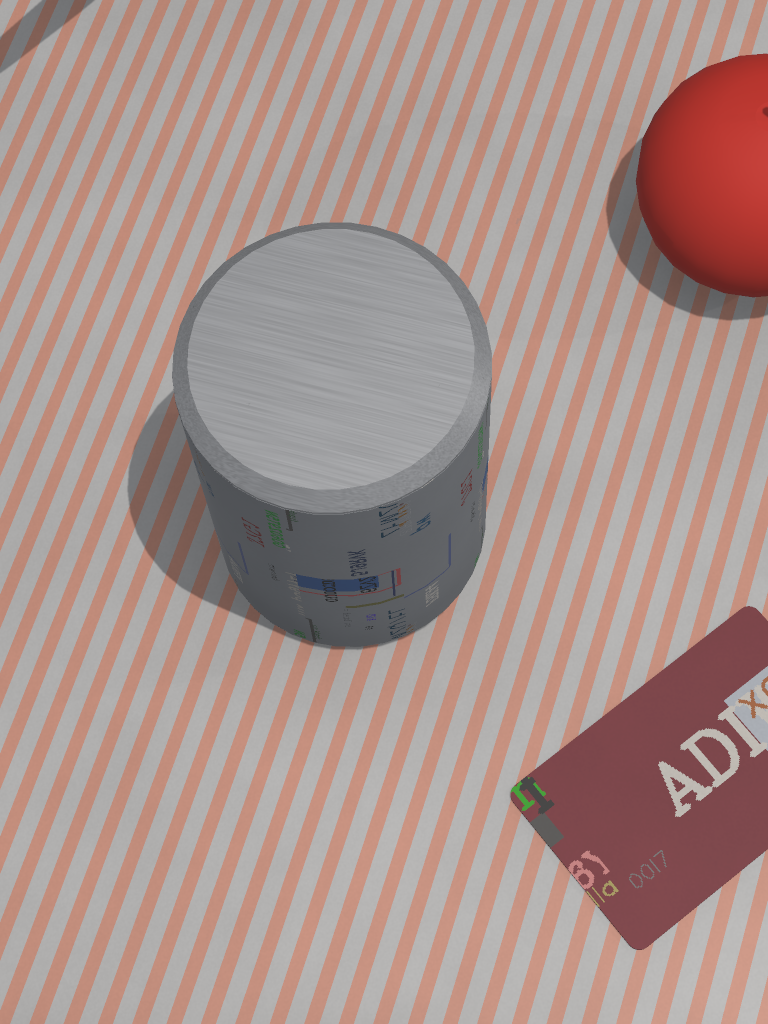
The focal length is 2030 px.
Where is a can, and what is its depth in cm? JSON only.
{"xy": [339, 428], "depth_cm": 45.9}
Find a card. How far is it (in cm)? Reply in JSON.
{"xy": [665, 785], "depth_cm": 53.8}
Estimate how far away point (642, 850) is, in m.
0.532
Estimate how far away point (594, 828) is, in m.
0.535
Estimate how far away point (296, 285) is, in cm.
47.2
